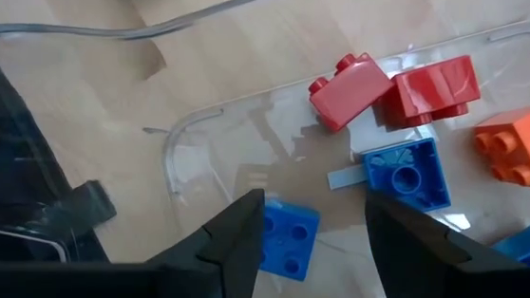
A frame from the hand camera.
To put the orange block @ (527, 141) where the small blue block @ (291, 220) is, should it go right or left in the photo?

Left.

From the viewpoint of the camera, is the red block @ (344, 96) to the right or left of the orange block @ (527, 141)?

Left.

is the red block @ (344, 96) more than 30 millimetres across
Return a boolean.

False

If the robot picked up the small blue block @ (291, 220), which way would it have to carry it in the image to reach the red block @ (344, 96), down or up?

Up.

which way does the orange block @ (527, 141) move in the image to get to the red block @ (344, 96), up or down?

Up.

